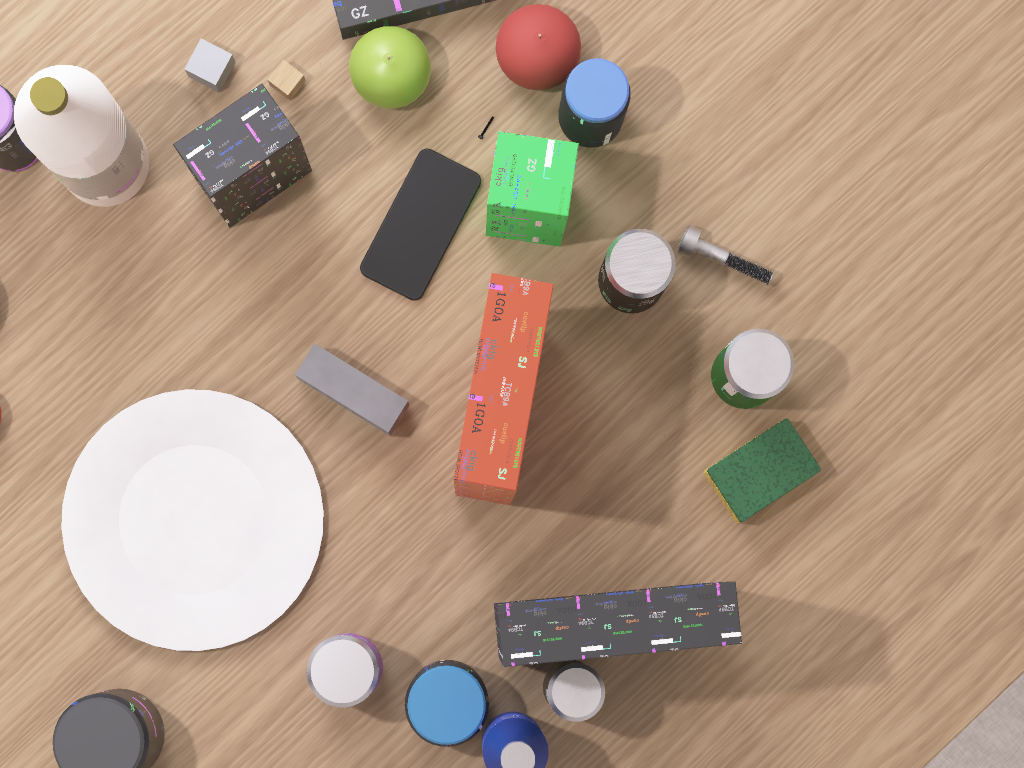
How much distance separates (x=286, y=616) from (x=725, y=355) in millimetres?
497

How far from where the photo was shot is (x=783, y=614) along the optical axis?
2.239 m

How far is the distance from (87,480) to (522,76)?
576 mm

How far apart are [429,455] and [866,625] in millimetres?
458

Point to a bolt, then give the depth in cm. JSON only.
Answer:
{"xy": [720, 255], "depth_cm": 224.8}

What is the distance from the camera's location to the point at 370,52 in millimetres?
2211

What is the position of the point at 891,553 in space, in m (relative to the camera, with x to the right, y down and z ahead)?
(0.372, 0.166, 2.247)

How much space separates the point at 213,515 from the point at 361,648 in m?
0.229

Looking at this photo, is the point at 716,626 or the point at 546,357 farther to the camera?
the point at 546,357

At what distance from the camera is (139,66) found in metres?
2.277

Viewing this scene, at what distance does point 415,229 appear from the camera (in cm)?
225.9

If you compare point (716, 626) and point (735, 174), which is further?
point (735, 174)

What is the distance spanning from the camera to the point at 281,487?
87.85 inches

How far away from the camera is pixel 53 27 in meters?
2.279

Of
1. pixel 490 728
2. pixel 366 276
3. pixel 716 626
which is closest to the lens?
pixel 716 626

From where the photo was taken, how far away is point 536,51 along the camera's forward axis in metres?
2.209

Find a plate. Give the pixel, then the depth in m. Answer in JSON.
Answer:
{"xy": [192, 520], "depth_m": 2.232}

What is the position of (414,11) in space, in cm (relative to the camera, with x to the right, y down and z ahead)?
(-9.6, -36.5, 224.7)

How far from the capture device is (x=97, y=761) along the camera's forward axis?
6.828 ft
